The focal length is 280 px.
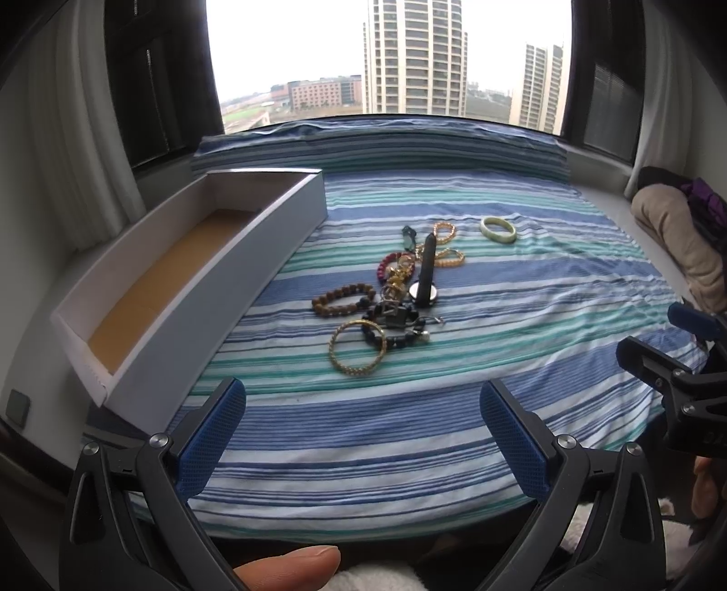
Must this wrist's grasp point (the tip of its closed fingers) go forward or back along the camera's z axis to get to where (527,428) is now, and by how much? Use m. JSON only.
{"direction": "back", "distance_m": 0.060}

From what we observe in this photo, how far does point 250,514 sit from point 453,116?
3.391 feet

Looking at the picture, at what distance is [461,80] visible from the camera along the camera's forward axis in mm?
642

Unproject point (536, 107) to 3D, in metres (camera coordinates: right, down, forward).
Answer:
(0.629, -0.693, 0.680)

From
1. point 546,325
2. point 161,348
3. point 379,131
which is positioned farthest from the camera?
point 379,131

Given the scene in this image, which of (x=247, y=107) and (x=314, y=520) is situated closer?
(x=314, y=520)

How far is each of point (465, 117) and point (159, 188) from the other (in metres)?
0.998

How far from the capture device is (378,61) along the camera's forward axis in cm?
60.7

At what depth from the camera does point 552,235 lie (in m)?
0.477

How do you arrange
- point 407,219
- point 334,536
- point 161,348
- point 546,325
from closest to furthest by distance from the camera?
point 334,536
point 161,348
point 546,325
point 407,219

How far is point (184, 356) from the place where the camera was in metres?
0.266

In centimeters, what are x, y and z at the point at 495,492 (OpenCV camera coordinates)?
(12.6, 18.2, 19.5)

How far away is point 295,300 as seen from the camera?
37.6cm

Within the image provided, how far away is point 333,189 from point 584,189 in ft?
2.865

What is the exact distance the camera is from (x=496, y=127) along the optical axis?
2.234 feet

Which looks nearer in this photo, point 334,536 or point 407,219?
point 334,536

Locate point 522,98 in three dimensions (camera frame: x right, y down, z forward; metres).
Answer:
(0.561, -0.700, 0.665)

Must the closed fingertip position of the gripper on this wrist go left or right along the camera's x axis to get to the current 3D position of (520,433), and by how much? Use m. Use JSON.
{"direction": "right", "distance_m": 0.051}

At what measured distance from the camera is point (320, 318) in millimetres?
354

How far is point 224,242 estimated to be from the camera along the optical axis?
0.488 meters

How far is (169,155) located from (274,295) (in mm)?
768

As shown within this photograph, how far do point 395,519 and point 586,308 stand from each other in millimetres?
406

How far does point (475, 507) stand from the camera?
18.8 cm

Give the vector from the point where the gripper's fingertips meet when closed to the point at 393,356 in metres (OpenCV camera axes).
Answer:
(0.036, 0.030, 0.181)

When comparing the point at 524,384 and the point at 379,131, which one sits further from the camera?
the point at 379,131

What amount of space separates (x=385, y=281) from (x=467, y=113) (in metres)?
0.745

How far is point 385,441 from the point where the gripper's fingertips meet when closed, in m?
0.153
